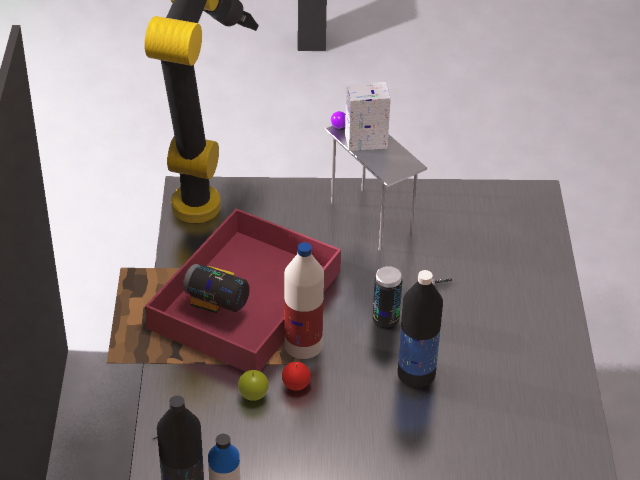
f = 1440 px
[request] Can you tell me whether the bottle at 224,460 or the box at 367,116 is closer to the camera?
[reply] the bottle
[request] i need the depth for the jar at 387,296
[reply] approx. 3.34 meters
[request] Next: depth of the spot at pixel 61,111 minus depth of the spot at pixel 434,373.
[reply] approx. 1.86 meters
[request] Quick one: depth of the spot at pixel 364,105?
[reply] approx. 3.45 meters
[request] Camera distance of the spot at pixel 412,291?
[reply] approx. 3.13 meters
[request] What is the Euclidean distance between the bottle at 224,460 and the spot at pixel 364,105?
[reply] approx. 0.97 meters
[request] Tell me the distance between the camera and the spot at pixel 585,111.
[reply] approx. 5.19 meters
